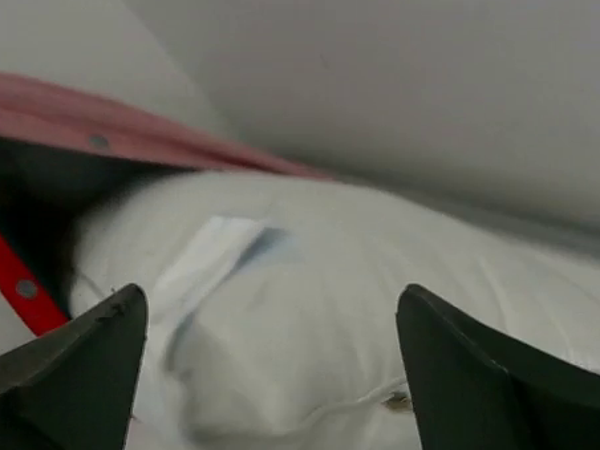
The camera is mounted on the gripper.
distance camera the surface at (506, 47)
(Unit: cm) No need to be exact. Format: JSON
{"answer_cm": 44}
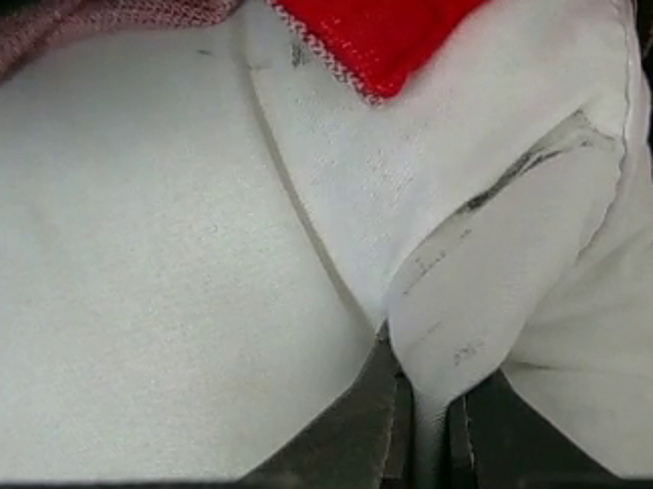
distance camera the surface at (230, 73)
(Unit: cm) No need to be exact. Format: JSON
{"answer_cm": 17}
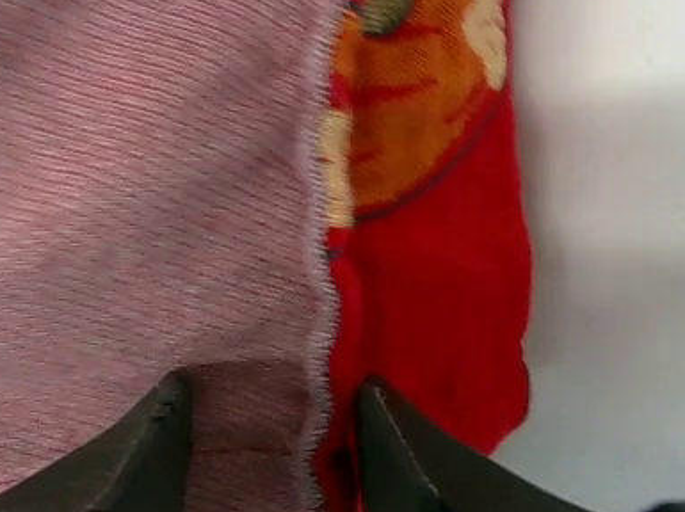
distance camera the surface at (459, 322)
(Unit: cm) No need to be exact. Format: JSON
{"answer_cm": 16}
